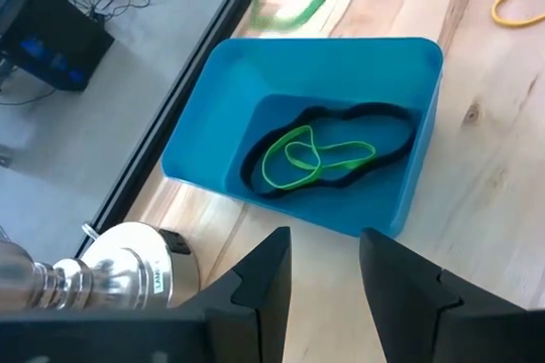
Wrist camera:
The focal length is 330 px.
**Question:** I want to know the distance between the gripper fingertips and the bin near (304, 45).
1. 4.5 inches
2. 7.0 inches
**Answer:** 2

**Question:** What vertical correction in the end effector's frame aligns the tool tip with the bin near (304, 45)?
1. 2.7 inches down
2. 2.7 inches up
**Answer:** 2

